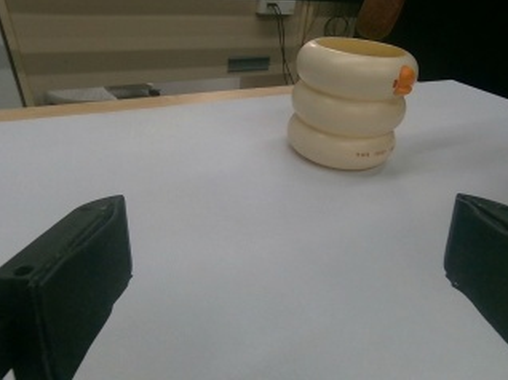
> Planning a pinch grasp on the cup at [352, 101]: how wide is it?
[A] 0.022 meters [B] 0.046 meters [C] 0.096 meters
[C]
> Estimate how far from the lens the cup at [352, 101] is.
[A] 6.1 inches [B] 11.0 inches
[B]
